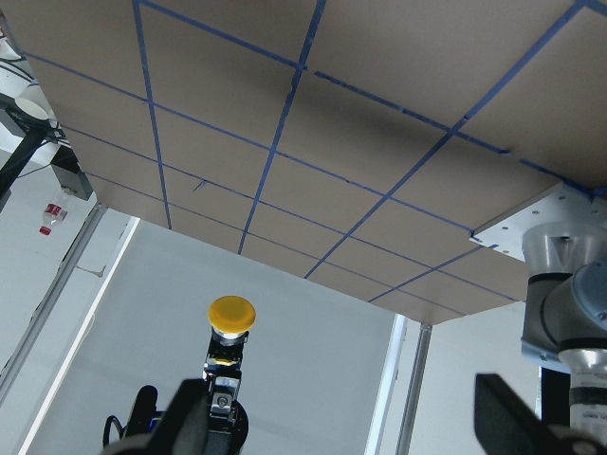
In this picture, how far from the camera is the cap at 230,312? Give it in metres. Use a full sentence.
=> The depth of the cap at 230,312 is 0.42 m.
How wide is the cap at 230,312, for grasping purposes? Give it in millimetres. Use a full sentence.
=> From the image, the width of the cap at 230,312 is estimated at 45 mm.
